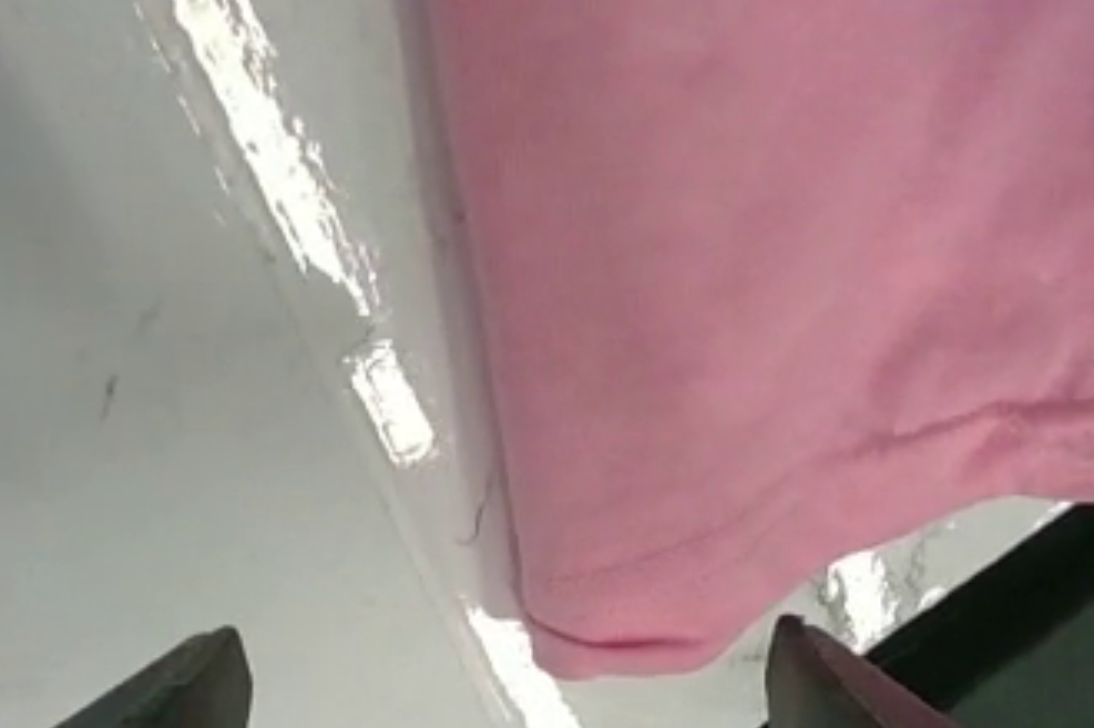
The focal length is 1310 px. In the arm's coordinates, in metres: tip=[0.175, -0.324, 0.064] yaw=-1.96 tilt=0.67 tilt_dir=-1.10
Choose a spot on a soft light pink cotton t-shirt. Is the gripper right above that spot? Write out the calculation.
Soft light pink cotton t-shirt: at (869, 28)
Going straight down, the gripper lands at: (337, 505)
Gap right in the image ≈ 0.080 m
Gap up in the image ≈ 0.065 m
Image right, in the arm's axes = (cos(yaw), sin(yaw)) = (cos(-1.96), sin(-1.96)) = (-0.379, -0.925)
Image up, in the arm's axes = (-sin(yaw), cos(yaw)) = (0.925, -0.379)
Move = gap right · image right + gap up · image up = 0.080 · (-0.379, -0.925) + 0.065 · (0.925, -0.379) = (0.030, -0.099) m
Target = tip + move = (0.175, -0.324) + (0.030, -0.099) = (0.205, -0.423) m
Distance to move = √(0.030² + (-0.099)²) = 0.103 m
Lined up (within 0.02 m)? 0.103 ≥ 0.02, so no
